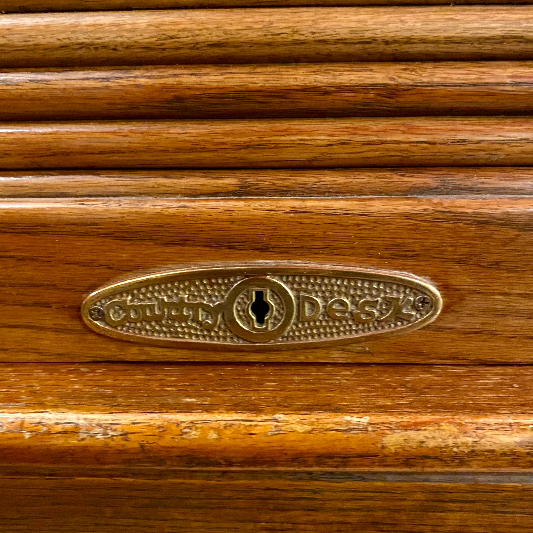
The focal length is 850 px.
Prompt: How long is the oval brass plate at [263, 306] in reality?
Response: 11.5 cm.

